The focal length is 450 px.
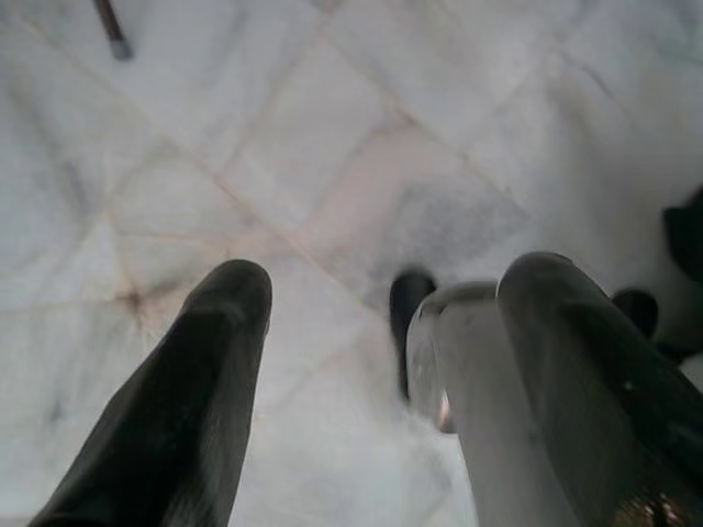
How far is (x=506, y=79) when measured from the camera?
0.616 metres

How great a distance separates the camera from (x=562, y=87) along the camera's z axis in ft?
2.014

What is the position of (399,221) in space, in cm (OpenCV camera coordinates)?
(6.3, -6.0, 62.8)

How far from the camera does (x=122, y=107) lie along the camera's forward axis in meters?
0.643

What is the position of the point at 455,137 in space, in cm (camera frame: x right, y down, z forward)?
(14.1, -17.6, 62.1)

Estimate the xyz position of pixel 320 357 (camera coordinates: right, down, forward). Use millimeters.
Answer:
(-49, 134, 639)

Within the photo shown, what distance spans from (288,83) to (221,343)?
2.053 feet

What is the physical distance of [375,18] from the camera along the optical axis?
620mm

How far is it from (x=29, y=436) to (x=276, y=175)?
1.780ft

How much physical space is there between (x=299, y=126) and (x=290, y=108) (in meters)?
0.029

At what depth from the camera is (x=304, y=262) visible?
636 millimetres

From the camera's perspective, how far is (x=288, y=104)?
631mm

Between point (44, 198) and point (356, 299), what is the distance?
48.3 cm

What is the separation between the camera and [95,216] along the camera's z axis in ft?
2.138

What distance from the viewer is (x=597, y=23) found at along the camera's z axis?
608mm

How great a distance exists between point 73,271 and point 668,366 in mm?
750

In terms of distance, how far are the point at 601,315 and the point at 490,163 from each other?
0.585 metres

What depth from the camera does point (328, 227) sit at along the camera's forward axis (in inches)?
24.91
